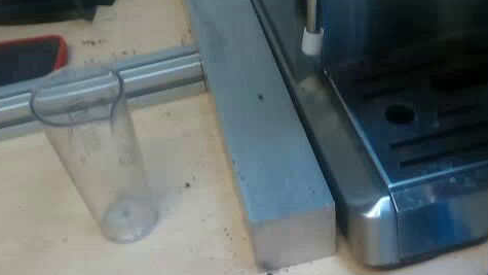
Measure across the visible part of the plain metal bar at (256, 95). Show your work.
Physical span ≈ 4.9 cm
Opposite edges: (215, 107), (286, 87)
Span in the image = √((286 − 215)² + (107 − 87)²) = 74 px
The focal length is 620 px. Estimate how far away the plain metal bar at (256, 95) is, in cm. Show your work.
Depth = focal length × physical span / span in the image = 620 × 4.9 / 74 = 41.1 cm
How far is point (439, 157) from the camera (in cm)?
36.3
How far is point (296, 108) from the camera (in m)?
0.42
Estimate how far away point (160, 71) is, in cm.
48.4
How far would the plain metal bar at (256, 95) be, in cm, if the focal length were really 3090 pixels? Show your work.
Depth = focal length × physical span / span in the image = 3090 × 4.9 / 74 = 204.6 cm
